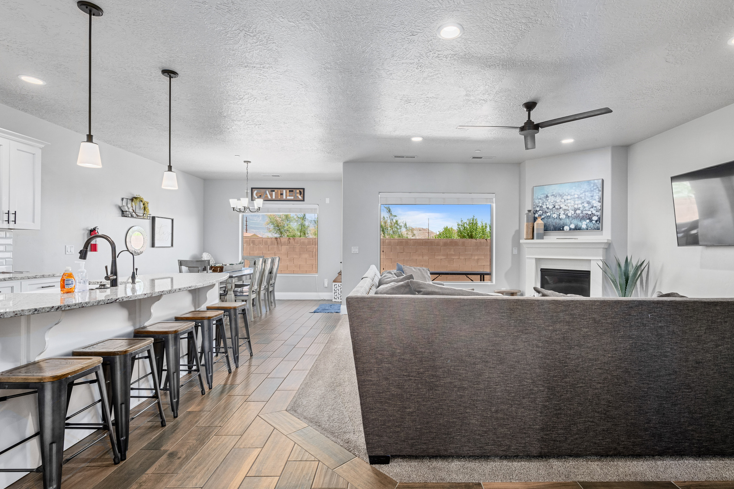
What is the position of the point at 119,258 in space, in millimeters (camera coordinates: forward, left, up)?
(5758, 3519, -202)

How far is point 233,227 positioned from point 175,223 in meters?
1.29

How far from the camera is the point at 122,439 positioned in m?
2.07

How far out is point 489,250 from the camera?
6.31 meters

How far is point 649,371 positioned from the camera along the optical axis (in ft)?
5.82

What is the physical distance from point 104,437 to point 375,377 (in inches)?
60.4

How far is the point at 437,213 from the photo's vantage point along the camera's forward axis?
6365 millimetres

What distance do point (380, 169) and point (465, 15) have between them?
4112 mm

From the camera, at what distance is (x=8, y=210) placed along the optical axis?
3722 mm

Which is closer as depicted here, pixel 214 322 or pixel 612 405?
pixel 612 405

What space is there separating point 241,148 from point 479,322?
4.65 metres

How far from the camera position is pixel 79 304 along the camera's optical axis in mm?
1907

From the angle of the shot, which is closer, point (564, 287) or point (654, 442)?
point (654, 442)

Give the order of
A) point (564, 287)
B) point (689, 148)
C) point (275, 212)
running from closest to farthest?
point (689, 148) → point (564, 287) → point (275, 212)

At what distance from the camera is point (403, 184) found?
6.30 metres

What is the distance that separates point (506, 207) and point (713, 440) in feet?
15.5

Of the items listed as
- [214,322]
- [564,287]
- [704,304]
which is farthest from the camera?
[564,287]

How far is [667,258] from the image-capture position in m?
4.29

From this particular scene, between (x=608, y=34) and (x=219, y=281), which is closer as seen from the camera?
(x=608, y=34)

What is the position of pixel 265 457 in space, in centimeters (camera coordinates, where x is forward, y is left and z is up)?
(204, 52, -111)

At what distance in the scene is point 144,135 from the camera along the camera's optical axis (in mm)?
4865

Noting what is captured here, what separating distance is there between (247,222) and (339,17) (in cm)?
648

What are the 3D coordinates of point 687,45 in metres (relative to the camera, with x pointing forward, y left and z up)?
(2.42, -2.11, 1.31)
